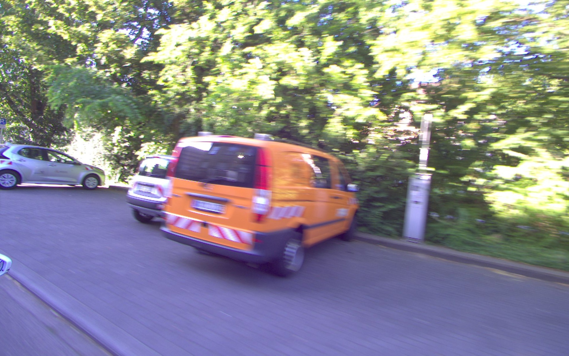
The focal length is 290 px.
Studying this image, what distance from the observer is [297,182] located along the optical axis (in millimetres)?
4270

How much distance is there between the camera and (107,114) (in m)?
11.2

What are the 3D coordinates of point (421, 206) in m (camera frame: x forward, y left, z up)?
(7.34, -3.40, -0.49)

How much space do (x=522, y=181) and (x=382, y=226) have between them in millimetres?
4164

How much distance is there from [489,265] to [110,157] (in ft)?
52.3

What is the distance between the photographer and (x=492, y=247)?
687 centimetres

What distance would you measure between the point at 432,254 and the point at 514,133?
6.13 meters

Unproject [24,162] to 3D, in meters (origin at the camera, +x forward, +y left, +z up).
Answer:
(9.94, 8.89, 0.78)

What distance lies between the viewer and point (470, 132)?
788 cm

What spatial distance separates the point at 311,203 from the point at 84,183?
1091cm

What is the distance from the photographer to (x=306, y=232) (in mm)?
4688

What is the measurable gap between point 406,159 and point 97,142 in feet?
48.3

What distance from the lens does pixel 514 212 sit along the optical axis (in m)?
7.45

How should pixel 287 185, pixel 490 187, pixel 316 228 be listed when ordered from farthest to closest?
pixel 490 187 → pixel 316 228 → pixel 287 185

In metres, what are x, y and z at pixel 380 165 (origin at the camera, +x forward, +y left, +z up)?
(7.87, -2.54, 0.52)

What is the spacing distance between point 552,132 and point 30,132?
1111 inches

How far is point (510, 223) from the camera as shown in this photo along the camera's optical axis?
7310mm

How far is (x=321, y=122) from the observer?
8395 millimetres

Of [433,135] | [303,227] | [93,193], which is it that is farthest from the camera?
[93,193]

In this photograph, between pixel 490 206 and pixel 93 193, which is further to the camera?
pixel 93 193

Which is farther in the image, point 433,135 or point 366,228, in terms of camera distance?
point 433,135

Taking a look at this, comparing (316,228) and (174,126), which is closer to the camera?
(316,228)

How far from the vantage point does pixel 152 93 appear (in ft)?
33.1
